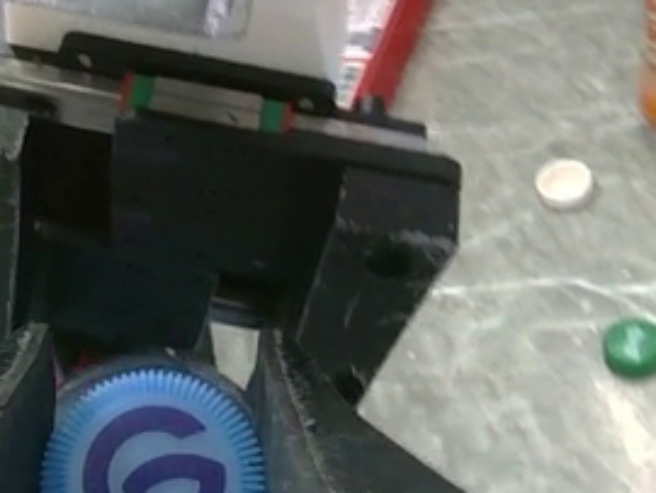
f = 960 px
From where the picture was taken, point (146, 350) is about 22.5 centimeters away.
Point (611, 20) appears at a camera distance of 68.1 centimeters.
How much farther point (584, 159) is than point (159, 278) from the camera: 41.1 centimeters.
Measured from the camera, point (620, 465) is 49.3 centimeters away.
Between point (154, 443) and point (601, 275), the more distant from the lens is point (601, 275).
Between point (154, 443) and point (584, 159), the distance is 52.3 centimeters.
